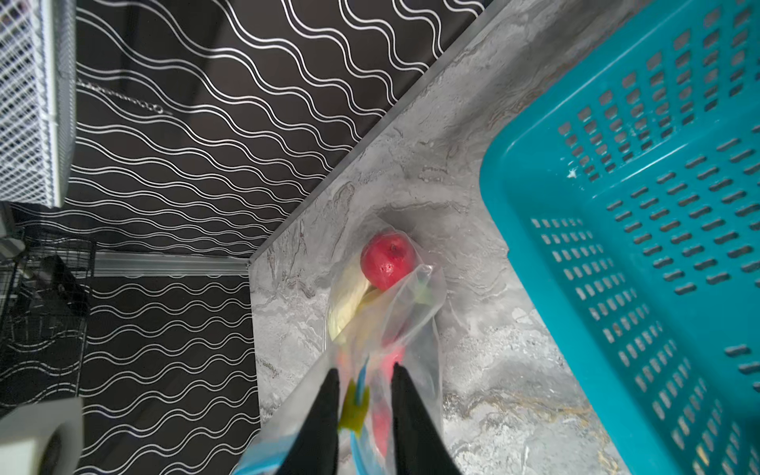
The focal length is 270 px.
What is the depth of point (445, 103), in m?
0.31
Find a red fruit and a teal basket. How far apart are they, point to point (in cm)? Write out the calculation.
Red fruit: pixel (389, 254), depth ≈ 28.8 cm
Teal basket: pixel (621, 172), depth ≈ 19.2 cm
Offset in the image plane ≈ 17.3 cm
Depth offset = 28.8 - 19.2 = 9.6 cm
Total distance = √(offset in the image plane² + depth offset²) = √(17.3² + 9.6²) = 19.8 cm
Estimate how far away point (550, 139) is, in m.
0.16
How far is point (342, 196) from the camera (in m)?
0.43
